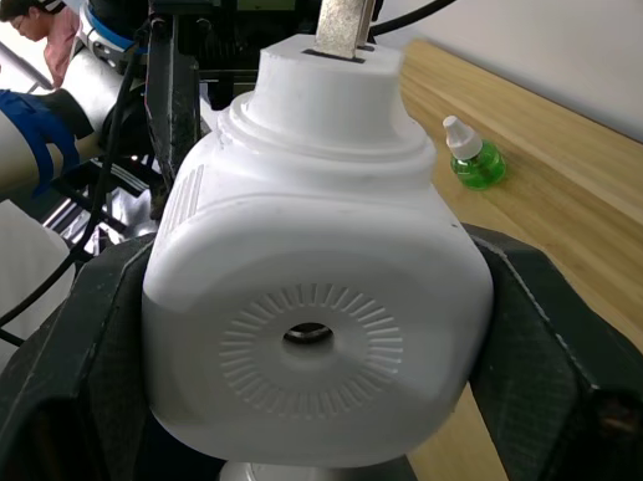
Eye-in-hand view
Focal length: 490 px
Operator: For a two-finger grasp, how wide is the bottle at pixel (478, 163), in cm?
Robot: around 4.1 centimeters
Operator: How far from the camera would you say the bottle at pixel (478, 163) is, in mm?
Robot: around 466 millimeters
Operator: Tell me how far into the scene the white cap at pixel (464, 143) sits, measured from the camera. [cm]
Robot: around 44.5 centimeters
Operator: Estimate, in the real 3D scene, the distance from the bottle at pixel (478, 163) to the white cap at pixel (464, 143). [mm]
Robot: around 36 millimeters
